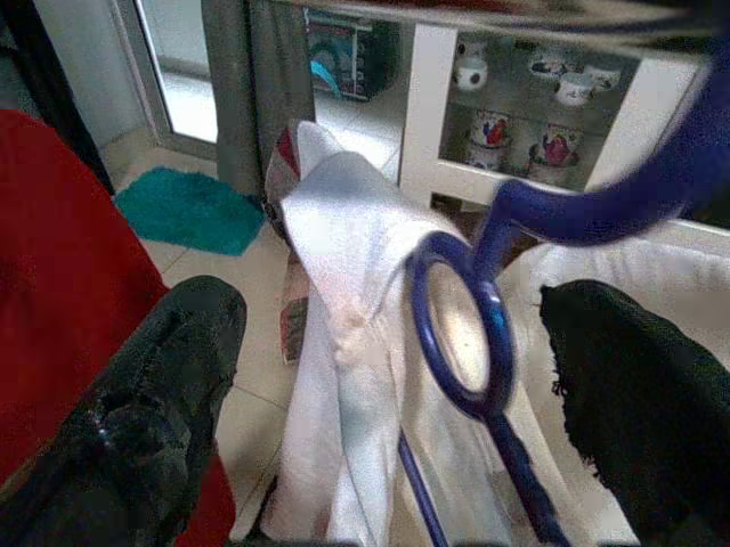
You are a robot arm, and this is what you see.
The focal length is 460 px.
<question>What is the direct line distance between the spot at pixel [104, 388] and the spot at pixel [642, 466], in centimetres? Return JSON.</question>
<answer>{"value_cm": 7.9}</answer>
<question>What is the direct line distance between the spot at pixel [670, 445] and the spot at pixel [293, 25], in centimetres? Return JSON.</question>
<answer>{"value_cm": 105.6}</answer>
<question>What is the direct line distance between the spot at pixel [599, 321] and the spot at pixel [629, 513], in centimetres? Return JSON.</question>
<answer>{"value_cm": 3.0}</answer>
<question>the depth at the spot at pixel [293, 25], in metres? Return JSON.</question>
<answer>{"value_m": 0.957}</answer>
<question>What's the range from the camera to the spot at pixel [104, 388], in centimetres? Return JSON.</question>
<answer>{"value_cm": 6.4}</answer>
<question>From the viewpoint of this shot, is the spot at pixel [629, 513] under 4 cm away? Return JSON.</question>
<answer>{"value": false}</answer>
